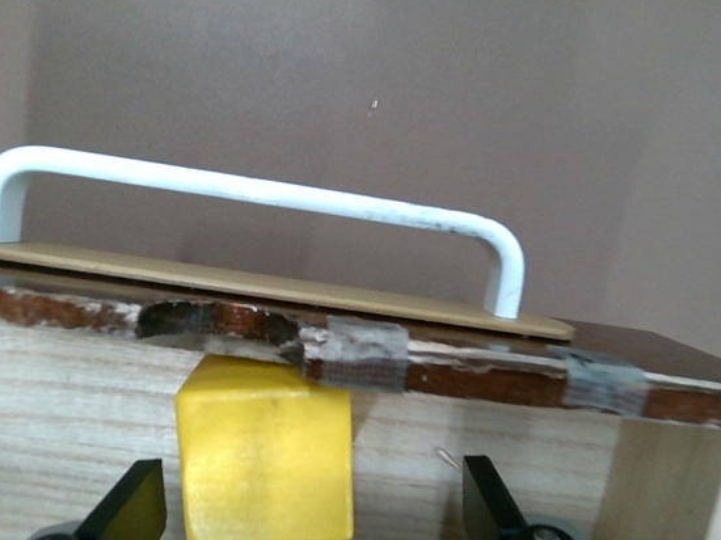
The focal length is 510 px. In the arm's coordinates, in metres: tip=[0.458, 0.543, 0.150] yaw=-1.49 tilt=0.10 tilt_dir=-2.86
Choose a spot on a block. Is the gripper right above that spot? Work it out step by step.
Block: pixel (266, 452)
Spot straight below the gripper: (314, 465)
Error right in the image ≈ -0.011 m
Error up in the image ≈ 0.020 m
Image right, in the arm's axes = (cos(yaw), sin(yaw)) = (cos(-1.49), sin(-1.49)) = (0.081, -0.997)
Image up, in the arm's axes = (-sin(yaw), cos(yaw)) = (0.997, 0.081)
Move = error right × image right + error up × image up = -0.011 × (0.081, -0.997) + 0.020 × (0.997, 0.081) = (0.019, 0.013) m
Target = tip + move = (0.458, 0.543) + (0.019, 0.013) = (0.477, 0.556) m
Distance to move = √(0.019² + 0.013²) = 0.023 m
Lined up (within 0.02 m)? 0.023 ≥ 0.02, so no
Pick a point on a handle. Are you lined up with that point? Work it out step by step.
Handle: pixel (253, 194)
Spot straight below the gripper: (314, 465)
Error right in the image ≈ -0.016 m
Error up in the image ≈ 0.087 m
Image right, in the arm's axes = (cos(yaw), sin(yaw)) = (cos(-1.49), sin(-1.49)) = (0.081, -0.997)
Image up, in the arm's axes = (-sin(yaw), cos(yaw)) = (0.997, 0.081)
Move = error right × image right + error up × image up = -0.016 × (0.081, -0.997) + 0.087 × (0.997, 0.081) = (0.085, 0.023) m
Target = tip + move = (0.458, 0.543) + (0.085, 0.023) = (0.543, 0.566) m
Distance to move = √(0.085² + 0.023²) = 0.088 m
Lined up (within 0.02 m)? 0.088 ≥ 0.02, so no
